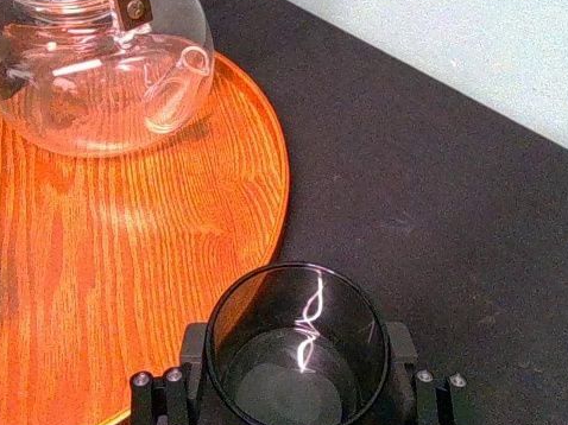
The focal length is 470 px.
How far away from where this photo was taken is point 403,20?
1.188ft

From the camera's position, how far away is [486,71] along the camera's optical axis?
333mm

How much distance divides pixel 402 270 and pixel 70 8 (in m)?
0.223

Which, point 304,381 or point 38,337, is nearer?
point 304,381

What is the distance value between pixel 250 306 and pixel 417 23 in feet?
0.888

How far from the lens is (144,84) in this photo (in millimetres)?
256

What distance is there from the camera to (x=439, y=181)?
294mm

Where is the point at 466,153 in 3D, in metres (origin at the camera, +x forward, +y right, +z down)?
(0.309, 0.121, -0.039)

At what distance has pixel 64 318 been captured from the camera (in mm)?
228

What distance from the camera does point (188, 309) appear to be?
232mm

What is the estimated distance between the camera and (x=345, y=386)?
0.191m

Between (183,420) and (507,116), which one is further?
(507,116)

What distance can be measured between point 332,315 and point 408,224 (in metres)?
0.100

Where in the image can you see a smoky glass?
[297,351]

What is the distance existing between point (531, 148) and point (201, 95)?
8.66 inches

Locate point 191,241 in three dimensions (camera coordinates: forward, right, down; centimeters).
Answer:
(25.7, -5.1, 1.6)

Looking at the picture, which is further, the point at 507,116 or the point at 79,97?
the point at 507,116

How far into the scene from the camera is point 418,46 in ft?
1.197
